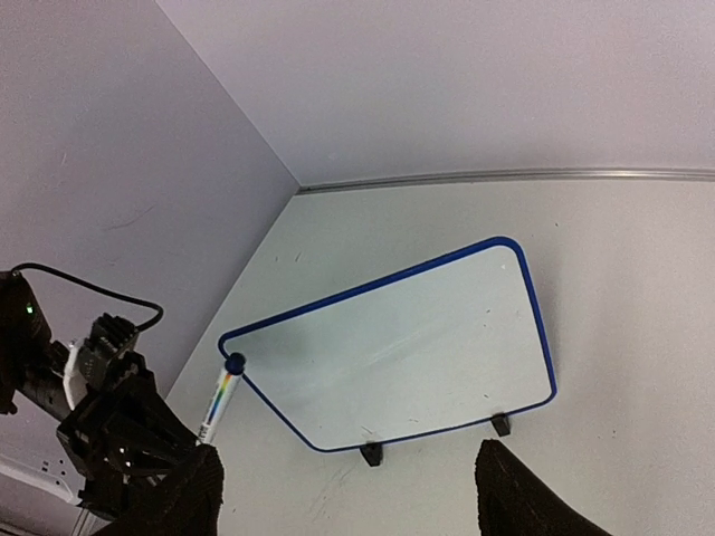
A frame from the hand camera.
How far off is the spot at pixel (553, 306) from whoever took this picture? I need it in cm. Digits only.
43.4

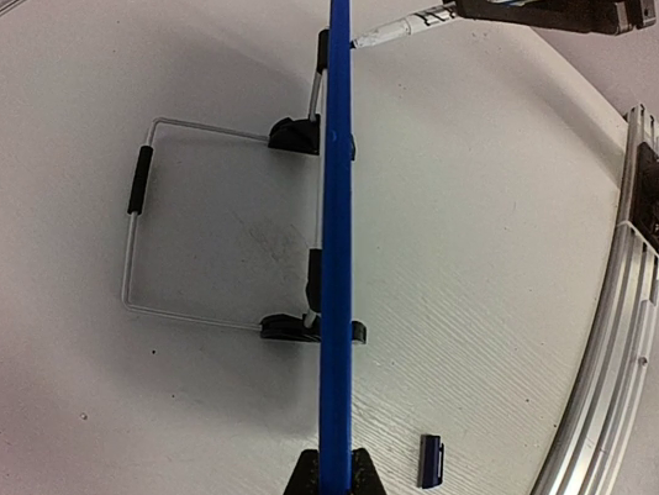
How far off is the spot at pixel (509, 307) from whoever took this picture? I need it in cm. Digits only.
35.8

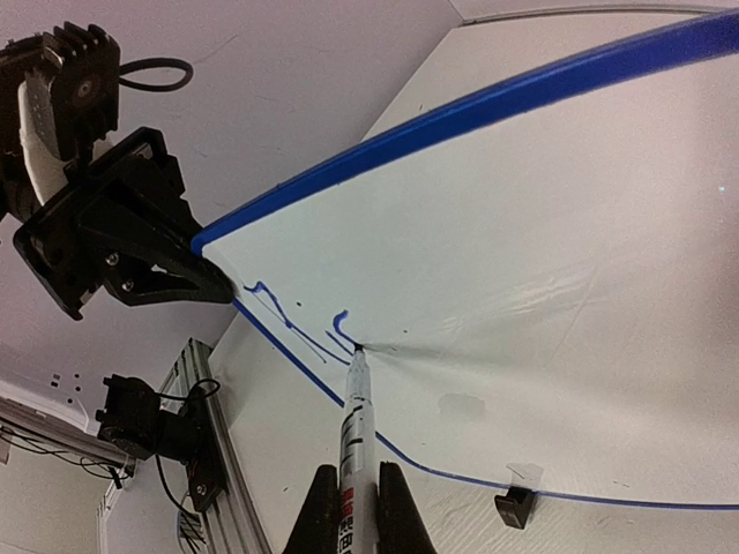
How far off is the spot at pixel (47, 256) from whoever took this picture? I need it in cm. Digits only.
14.2

